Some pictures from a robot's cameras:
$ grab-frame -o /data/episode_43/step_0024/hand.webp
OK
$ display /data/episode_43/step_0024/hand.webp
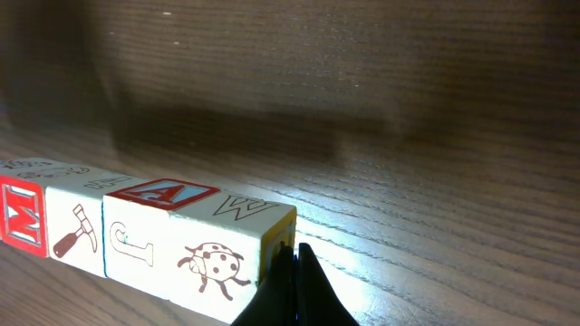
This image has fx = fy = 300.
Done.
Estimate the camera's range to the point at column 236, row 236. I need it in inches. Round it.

about 3 in

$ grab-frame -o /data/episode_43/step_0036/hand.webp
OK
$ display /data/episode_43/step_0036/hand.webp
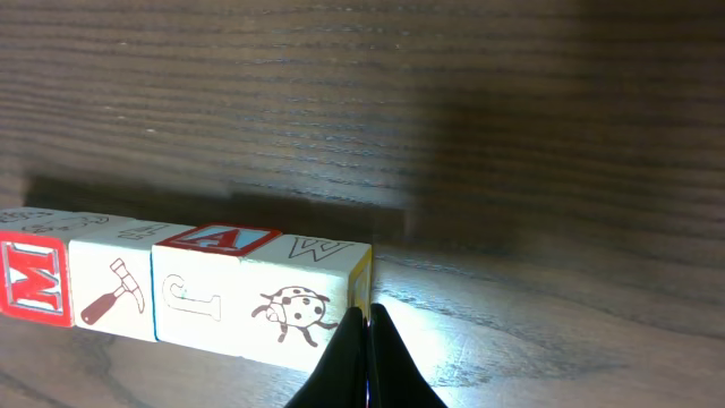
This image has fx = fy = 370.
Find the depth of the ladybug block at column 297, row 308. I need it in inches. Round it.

about 4 in

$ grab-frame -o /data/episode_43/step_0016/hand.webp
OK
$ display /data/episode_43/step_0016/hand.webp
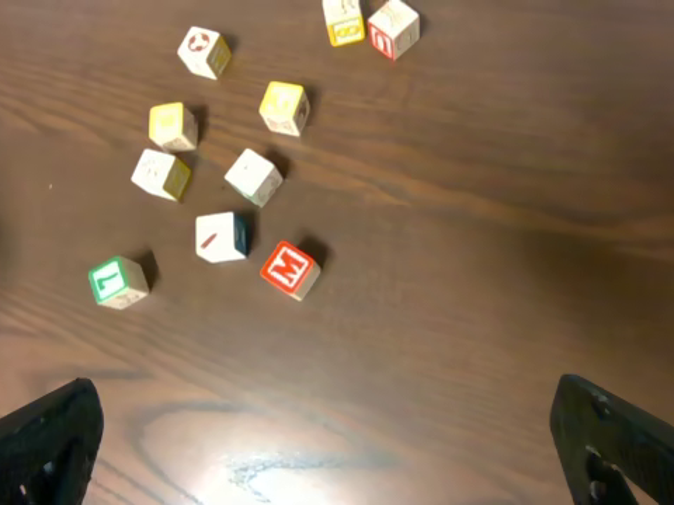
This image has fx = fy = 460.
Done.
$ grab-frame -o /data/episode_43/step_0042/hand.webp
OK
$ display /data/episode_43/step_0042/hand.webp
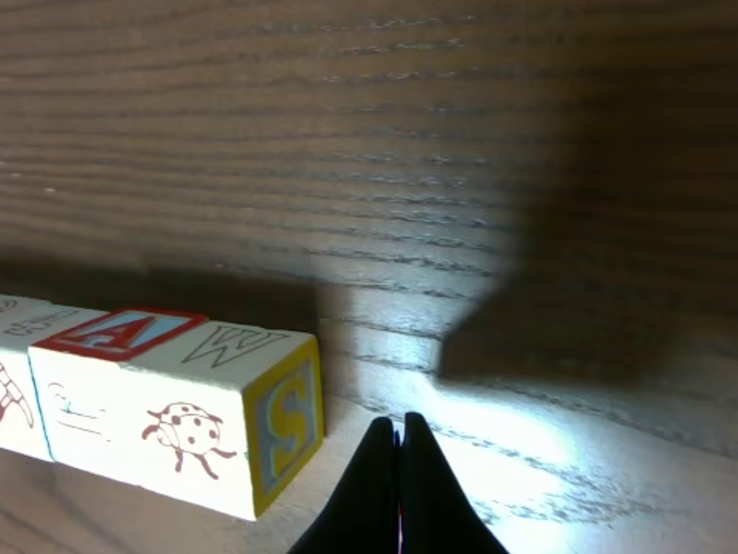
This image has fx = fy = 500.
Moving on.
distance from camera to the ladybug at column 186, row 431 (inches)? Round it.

about 4 in

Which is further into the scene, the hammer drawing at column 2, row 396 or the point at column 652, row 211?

the hammer drawing at column 2, row 396

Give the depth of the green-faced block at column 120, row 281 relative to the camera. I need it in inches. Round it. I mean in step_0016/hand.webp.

about 14 in

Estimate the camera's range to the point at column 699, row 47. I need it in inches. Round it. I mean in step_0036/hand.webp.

about 4 in

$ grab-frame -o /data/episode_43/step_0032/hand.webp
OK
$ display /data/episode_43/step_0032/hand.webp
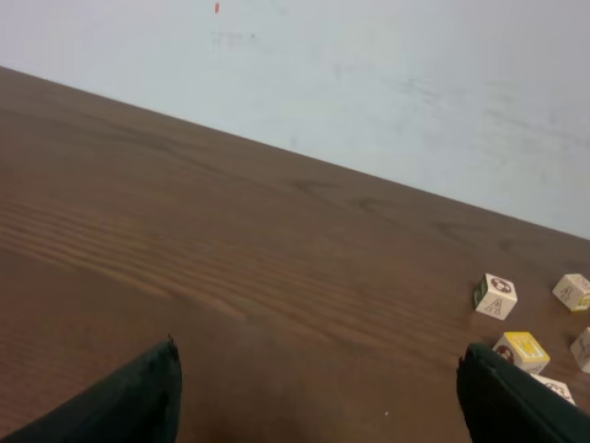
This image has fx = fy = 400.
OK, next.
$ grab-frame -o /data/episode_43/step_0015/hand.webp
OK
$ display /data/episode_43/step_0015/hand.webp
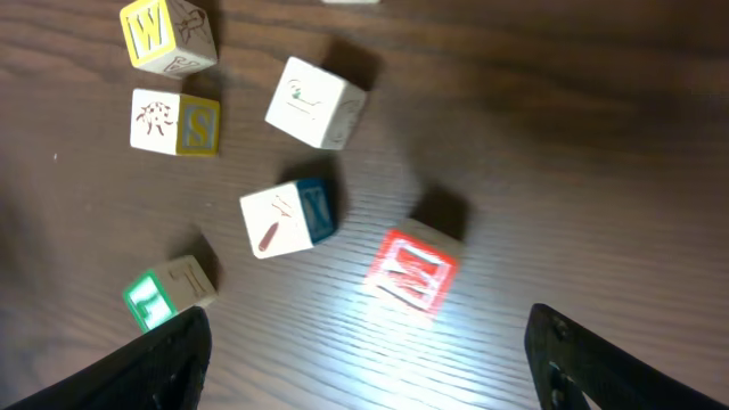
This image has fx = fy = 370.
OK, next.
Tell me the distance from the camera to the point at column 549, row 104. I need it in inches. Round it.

about 6 in

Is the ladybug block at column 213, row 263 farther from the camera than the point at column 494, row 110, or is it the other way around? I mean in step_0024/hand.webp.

the point at column 494, row 110

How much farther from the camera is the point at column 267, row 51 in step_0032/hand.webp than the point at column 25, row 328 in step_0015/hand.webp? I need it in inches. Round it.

10 in

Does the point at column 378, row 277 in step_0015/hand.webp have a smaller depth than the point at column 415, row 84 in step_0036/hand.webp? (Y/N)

N

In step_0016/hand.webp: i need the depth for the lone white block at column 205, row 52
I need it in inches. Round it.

about 15 in

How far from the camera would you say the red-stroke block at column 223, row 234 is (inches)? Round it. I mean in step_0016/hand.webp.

about 13 in

